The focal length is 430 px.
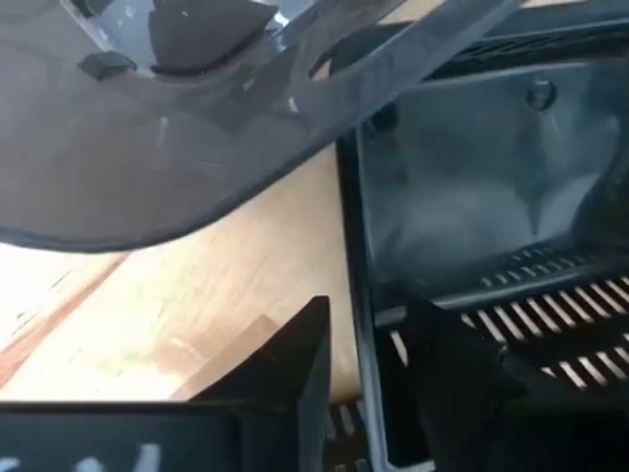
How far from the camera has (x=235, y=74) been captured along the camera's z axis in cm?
11.9

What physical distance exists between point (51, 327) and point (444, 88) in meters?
0.155

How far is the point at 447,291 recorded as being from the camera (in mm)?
164

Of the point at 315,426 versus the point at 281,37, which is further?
the point at 281,37

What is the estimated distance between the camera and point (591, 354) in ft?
0.445

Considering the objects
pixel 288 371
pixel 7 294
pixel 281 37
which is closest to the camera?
pixel 288 371

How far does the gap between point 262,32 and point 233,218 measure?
58 mm

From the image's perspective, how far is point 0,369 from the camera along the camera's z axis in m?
0.153

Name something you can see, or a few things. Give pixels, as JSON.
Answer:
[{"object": "black mesh basket", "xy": [545, 197]}]

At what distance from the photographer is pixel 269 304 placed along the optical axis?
0.161 m

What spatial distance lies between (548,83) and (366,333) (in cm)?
10.3

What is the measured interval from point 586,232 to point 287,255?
4.64 inches

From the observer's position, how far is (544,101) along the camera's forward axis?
13.8 centimetres

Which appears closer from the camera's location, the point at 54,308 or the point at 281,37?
the point at 281,37

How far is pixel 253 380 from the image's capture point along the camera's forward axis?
6.3 cm

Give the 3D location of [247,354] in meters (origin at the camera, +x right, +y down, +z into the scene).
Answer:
(-0.026, 0.047, 0.168)

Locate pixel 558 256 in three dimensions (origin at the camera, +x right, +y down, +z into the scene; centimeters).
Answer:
(9.7, 0.8, 16.3)

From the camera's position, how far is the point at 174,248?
14.4 cm
